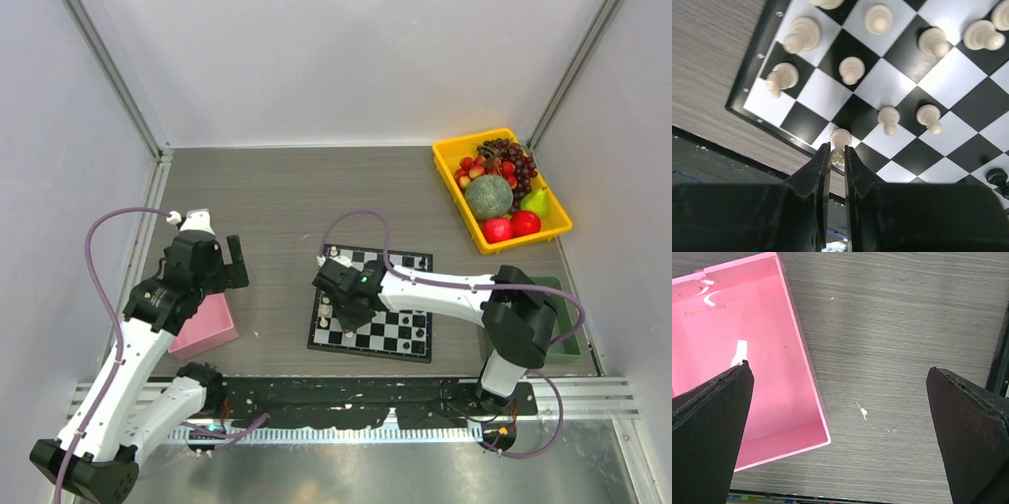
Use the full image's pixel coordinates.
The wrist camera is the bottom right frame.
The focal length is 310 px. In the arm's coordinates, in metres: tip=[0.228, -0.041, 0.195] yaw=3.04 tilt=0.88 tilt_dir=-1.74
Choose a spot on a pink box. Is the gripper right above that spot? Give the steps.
Pink box: at (673, 335)
Spot straight below the gripper: (829, 353)
Error right in the picture ≈ -0.159 m
Error up in the picture ≈ 0.020 m
Picture right, in the arm's axes = (cos(yaw), sin(yaw)) = (cos(3.04), sin(3.04)) = (-0.995, 0.101)
Picture up, in the arm's axes = (-sin(yaw), cos(yaw)) = (-0.101, -0.995)
Move = error right × picture right + error up × picture up = -0.159 × (-0.995, 0.101) + 0.020 × (-0.101, -0.995) = (0.156, -0.036) m
Goal = tip + move = (0.228, -0.041) + (0.156, -0.036) = (0.384, -0.077) m
Length of the move = √(0.156² + (-0.036)²) = 0.160 m
Lined up (within 0.02 m)? 0.160 ≥ 0.02, so no
